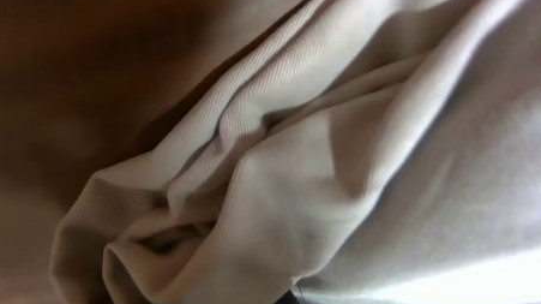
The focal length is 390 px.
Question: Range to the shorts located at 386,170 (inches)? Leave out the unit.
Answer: 4

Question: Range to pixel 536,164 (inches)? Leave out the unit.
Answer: 4

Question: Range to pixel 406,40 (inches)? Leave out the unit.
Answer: 3

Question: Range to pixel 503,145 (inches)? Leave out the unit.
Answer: 4

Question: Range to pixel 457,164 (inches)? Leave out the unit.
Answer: 4

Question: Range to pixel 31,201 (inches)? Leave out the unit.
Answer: 3

